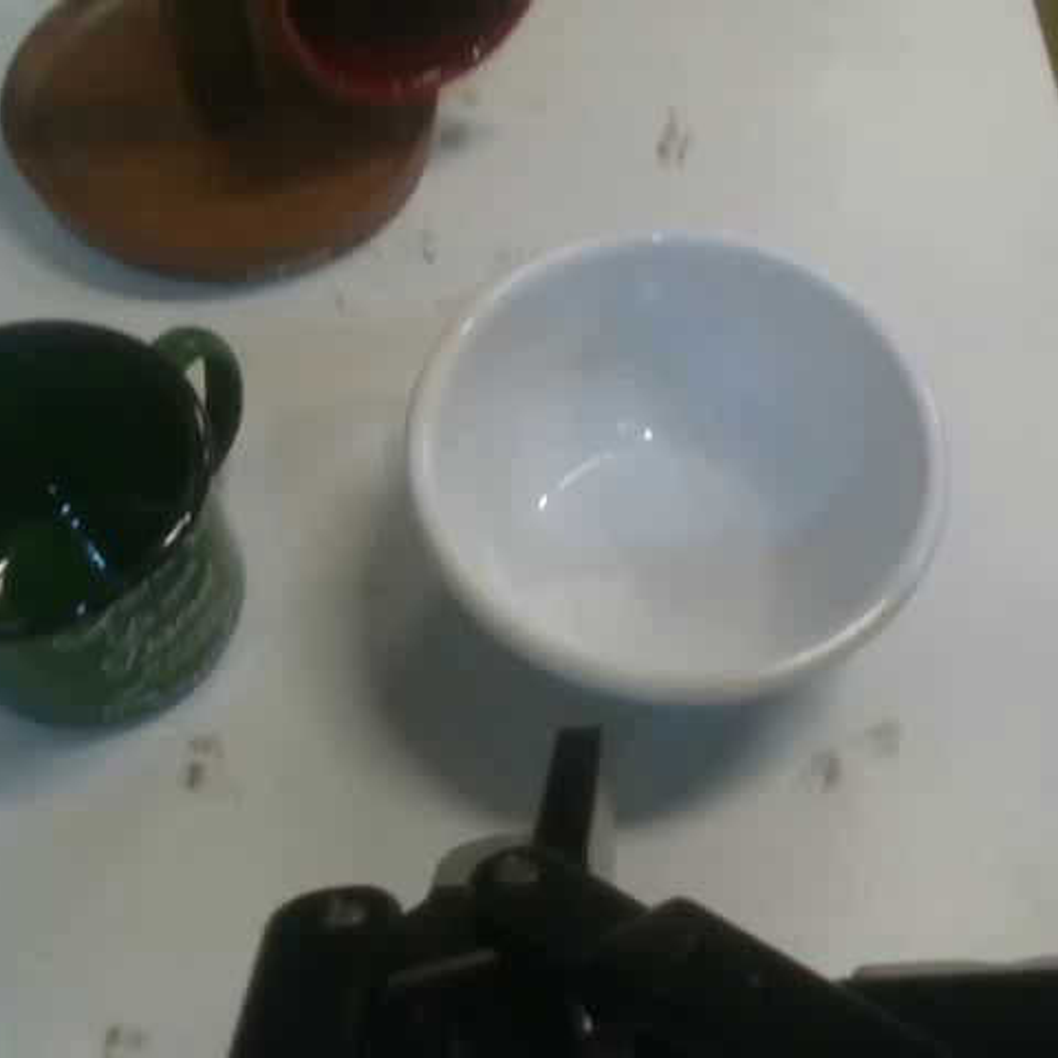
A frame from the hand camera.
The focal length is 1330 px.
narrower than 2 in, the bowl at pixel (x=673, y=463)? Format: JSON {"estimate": false}
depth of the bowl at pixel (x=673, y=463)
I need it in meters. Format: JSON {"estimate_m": 0.411}
